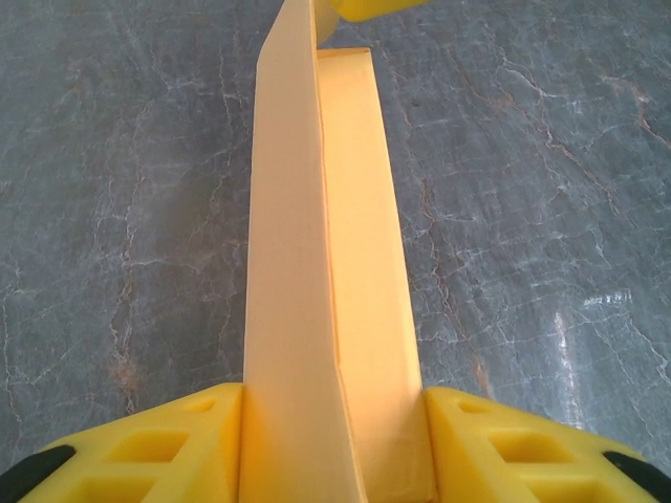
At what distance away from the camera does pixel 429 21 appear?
0.329 metres

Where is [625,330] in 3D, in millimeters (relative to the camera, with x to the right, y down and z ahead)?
(144, 38, 200)

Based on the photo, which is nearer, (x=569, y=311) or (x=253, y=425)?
(x=253, y=425)

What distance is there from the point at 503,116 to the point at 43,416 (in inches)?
12.24

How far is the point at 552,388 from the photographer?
188mm

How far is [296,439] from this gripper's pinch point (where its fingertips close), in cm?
1.8

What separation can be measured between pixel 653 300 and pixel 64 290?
0.307m

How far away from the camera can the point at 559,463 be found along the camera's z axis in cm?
6.2

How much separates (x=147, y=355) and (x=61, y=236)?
0.318 ft

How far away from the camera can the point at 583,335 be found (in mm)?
199

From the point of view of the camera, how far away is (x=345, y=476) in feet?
0.236

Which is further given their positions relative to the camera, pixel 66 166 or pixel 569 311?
pixel 66 166

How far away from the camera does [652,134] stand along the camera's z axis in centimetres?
26.1

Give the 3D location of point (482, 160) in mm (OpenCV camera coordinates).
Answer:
(95, -57, 255)

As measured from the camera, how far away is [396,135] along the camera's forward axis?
10.56 inches

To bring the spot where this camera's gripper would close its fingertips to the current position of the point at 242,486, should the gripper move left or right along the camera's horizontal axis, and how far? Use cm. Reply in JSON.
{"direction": "left", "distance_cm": 1.8}

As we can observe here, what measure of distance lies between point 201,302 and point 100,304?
54 millimetres

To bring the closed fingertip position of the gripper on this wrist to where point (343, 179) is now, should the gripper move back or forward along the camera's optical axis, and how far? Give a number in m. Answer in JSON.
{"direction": "forward", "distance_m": 0.027}

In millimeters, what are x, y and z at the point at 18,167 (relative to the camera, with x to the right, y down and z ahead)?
(-203, -56, 266)

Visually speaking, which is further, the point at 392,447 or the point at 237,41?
the point at 237,41

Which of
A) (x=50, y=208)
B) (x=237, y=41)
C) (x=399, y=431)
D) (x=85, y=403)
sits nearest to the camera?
(x=399, y=431)

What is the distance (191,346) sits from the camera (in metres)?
0.203

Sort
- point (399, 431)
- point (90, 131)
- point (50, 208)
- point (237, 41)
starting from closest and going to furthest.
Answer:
1. point (399, 431)
2. point (50, 208)
3. point (90, 131)
4. point (237, 41)

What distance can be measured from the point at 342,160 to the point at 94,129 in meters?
0.234

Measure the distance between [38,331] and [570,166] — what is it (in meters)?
0.314

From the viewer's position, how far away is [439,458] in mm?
80

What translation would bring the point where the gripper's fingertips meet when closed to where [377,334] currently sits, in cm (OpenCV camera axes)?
(1.0, -1.6, 0.1)
